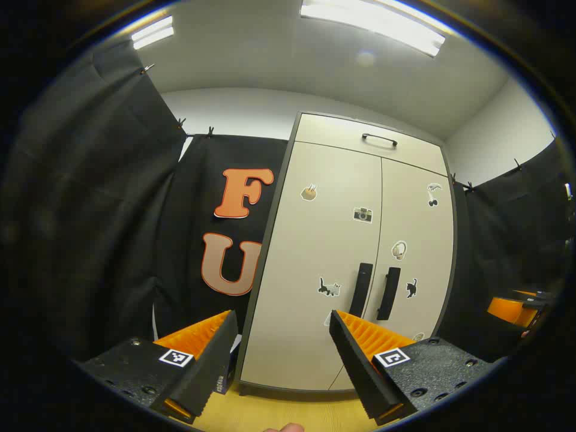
Prompt: Say how far the spot at pixel x=410, y=125 is from the spot at pixel x=305, y=119. Use cm. Return JSON.
Response: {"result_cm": 215.1}

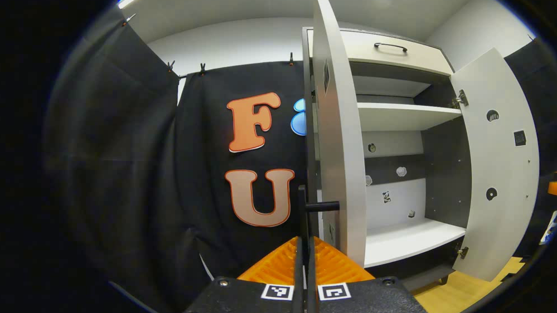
Prompt: Say how far the spot at pixel x=264, y=44 is from the spot at pixel x=367, y=195. Use cm. Return JSON.
Response: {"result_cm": 151.0}

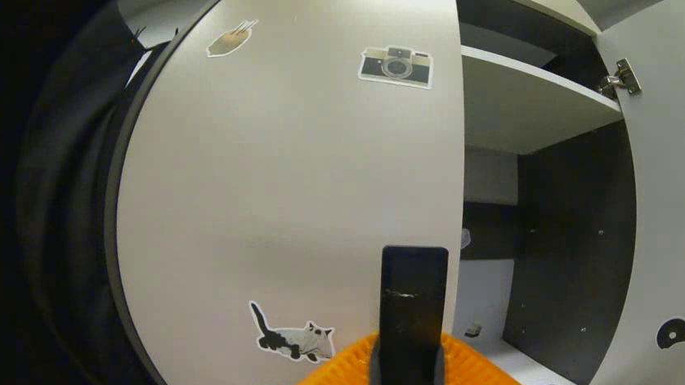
Prompt: Say how far the spot at pixel x=459, y=190 is from the spot at pixel x=628, y=199. Use cm. Return JSON.
Response: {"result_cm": 24.6}

